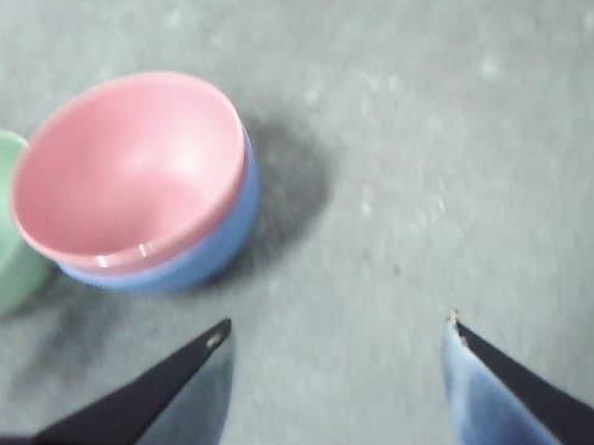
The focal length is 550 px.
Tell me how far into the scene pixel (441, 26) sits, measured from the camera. 46.4 centimetres
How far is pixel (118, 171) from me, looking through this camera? 42.1 centimetres
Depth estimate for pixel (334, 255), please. 38.6 centimetres
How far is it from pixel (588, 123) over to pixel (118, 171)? 34.0 centimetres
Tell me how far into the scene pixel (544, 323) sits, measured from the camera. 32.1 centimetres
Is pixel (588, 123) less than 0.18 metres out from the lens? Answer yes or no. No
